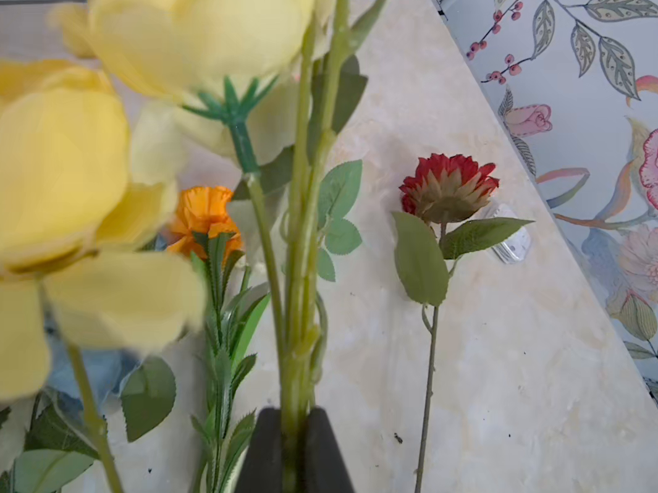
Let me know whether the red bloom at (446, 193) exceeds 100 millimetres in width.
No.
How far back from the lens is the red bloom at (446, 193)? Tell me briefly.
The camera sees the red bloom at (446, 193) at a depth of 40.5 centimetres.
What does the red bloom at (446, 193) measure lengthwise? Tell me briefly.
Measured along its longest side, the red bloom at (446, 193) is about 8.9 centimetres.
